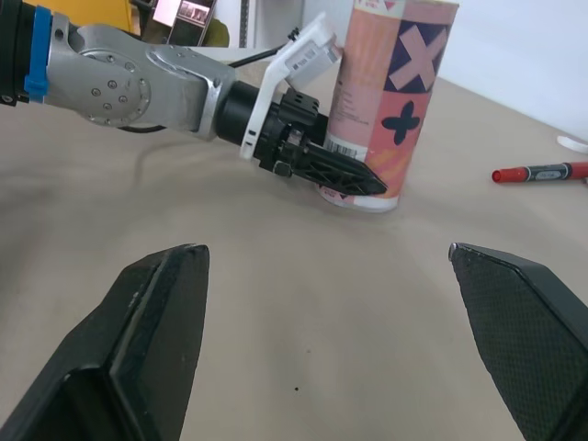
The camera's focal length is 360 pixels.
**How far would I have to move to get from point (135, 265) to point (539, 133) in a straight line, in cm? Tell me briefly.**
Between point (135, 265) and point (539, 133), the distance is 60.7 centimeters.

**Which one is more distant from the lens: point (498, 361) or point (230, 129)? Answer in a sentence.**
Of point (498, 361) and point (230, 129), the one farther from the camera is point (230, 129).

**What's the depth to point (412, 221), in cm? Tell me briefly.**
Point (412, 221) is at a depth of 29.5 centimeters.

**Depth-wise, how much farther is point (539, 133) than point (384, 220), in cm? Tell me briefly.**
Relative to point (384, 220), point (539, 133) is further back by 22.6 centimeters.

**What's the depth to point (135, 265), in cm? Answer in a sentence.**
From the look of it, point (135, 265) is 7.6 centimeters from the camera.

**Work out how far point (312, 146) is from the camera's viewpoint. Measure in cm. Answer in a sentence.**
In this image, the depth of point (312, 146) is roughly 26.7 centimeters.

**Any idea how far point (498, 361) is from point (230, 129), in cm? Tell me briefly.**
The distance separating point (498, 361) and point (230, 129) is roughly 24.0 centimeters.

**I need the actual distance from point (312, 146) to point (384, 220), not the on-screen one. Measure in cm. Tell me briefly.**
The distance separating point (312, 146) and point (384, 220) is roughly 8.5 centimeters.

